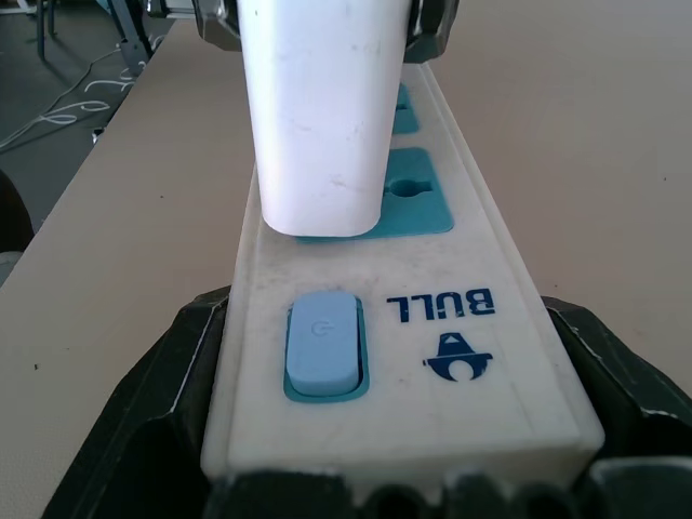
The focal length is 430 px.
In the image, the power strip is, relative to the switch, on the right.
The charger sits, compared with the power strip, to the left in the photo.
The charger is the target; the vertical direction the power strip needs to travel in the image is up.
Vertical direction in the photo, the switch to the charger: up.
